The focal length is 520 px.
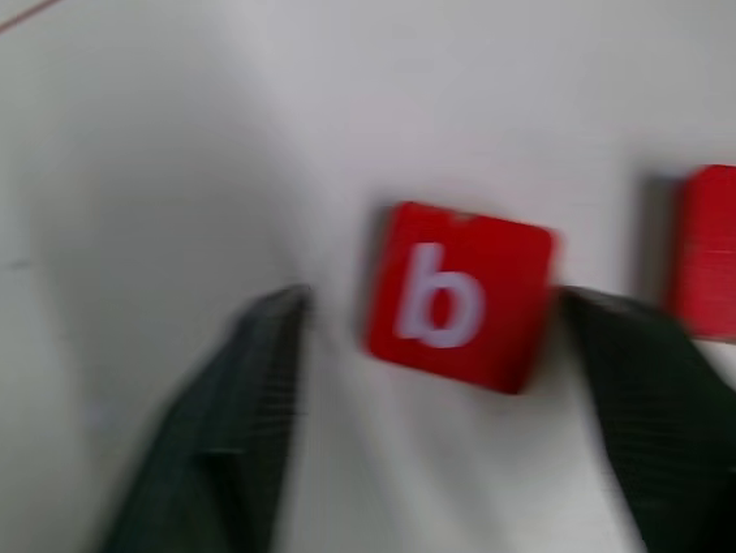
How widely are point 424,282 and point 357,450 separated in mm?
37

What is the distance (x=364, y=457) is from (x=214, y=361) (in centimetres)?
4.4

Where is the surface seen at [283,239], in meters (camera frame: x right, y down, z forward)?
(-0.019, -0.008, 0.112)

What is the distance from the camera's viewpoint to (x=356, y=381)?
4.21 inches

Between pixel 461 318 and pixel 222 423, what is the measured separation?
0.051 m

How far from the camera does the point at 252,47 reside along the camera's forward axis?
11.9 centimetres

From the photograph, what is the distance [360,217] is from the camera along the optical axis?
11.2 cm

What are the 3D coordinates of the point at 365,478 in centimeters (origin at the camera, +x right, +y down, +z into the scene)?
(-0.1, 4.0, 10.3)

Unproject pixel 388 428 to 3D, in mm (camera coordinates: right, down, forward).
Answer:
(4, 31, 105)

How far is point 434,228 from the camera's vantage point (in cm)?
10.0

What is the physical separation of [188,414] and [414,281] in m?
0.049

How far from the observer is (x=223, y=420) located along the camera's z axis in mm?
63

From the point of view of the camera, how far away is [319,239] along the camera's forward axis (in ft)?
0.366

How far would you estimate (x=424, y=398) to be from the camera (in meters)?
0.106

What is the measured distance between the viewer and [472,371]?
0.316 ft

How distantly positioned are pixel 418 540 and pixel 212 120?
0.101 meters

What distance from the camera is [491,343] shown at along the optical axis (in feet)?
0.317

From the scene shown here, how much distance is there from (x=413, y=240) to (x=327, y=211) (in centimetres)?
2.3
